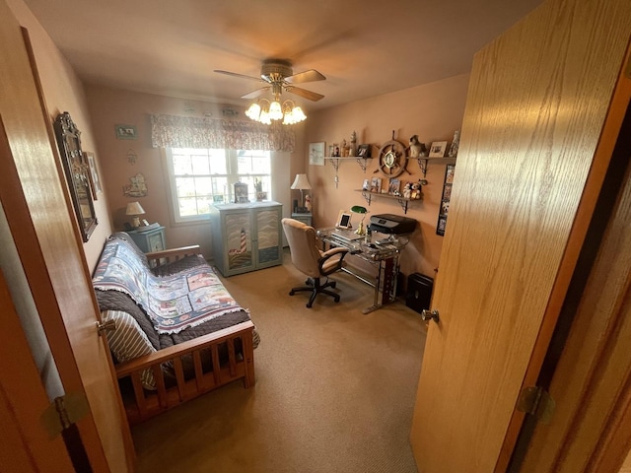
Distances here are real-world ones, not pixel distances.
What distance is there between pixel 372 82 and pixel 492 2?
140 cm

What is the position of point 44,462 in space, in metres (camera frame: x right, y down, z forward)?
(-0.62, 0.52, 0.60)

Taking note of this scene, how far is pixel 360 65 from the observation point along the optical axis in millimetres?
2139

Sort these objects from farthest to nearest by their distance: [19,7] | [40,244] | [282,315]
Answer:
[282,315] → [19,7] → [40,244]

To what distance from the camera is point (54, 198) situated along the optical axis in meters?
0.78

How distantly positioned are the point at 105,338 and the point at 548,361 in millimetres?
1640

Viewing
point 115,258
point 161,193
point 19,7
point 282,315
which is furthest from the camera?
point 161,193

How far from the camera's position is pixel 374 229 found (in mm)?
3000

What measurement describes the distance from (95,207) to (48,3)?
1386 mm

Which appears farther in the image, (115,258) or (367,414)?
(115,258)

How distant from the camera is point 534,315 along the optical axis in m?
0.65

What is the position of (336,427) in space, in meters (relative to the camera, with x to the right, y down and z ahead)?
(0.13, 1.19, 1.62)

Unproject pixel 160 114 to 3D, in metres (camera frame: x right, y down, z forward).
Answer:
(-1.92, -1.50, 3.21)

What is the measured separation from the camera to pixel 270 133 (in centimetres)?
395

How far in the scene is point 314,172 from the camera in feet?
14.3

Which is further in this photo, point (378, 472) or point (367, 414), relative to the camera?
point (367, 414)

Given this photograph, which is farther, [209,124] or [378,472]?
[209,124]

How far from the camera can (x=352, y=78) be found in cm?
247

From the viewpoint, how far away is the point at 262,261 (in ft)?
12.6

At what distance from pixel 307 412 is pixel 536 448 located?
4.39ft

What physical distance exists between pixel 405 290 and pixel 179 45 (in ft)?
10.3

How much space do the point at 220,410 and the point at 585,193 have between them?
2.07 metres

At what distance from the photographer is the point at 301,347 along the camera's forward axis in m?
2.29
